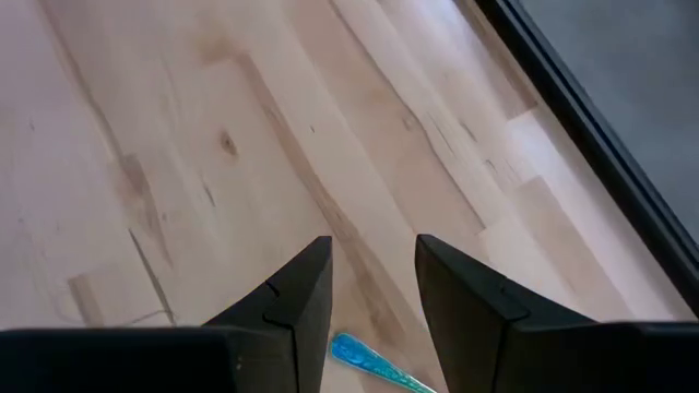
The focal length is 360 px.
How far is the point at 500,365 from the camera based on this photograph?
0.198ft

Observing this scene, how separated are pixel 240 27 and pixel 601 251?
1.232 feet

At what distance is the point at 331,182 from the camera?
0.925 feet

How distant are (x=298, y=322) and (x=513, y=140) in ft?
1.05

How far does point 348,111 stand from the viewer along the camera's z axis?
0.30 m

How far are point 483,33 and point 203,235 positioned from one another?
12.33 inches

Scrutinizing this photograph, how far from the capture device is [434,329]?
0.09 m

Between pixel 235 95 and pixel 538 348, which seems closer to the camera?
pixel 538 348

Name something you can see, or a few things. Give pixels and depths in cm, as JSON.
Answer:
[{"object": "blue-handled utensil", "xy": [371, 361], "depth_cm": 25.5}]

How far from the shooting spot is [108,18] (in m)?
0.28

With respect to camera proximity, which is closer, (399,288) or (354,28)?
(399,288)

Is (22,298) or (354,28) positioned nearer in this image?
(22,298)

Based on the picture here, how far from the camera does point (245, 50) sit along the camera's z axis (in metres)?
0.29

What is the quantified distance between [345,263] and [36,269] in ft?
0.67

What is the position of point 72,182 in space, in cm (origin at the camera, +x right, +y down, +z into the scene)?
(-18.9, -0.9, 24.2)

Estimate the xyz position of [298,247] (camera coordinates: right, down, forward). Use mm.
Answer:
(-36, 38, 265)

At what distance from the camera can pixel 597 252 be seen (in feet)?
1.05

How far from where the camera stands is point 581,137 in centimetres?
33.4
